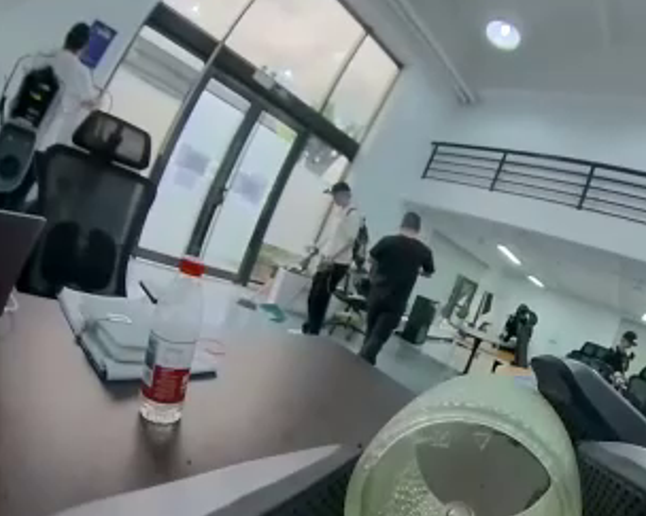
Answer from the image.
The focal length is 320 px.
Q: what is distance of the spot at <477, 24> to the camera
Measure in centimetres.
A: 408.9 cm
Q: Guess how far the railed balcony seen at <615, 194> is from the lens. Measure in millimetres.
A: 3016 mm
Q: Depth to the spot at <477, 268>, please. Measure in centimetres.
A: 600.9 cm
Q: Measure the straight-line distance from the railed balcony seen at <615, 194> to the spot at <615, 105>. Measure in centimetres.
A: 165.3 cm
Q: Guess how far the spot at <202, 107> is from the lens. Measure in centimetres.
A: 392.9 cm
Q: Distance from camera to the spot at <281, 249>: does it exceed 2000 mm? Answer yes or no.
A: Yes
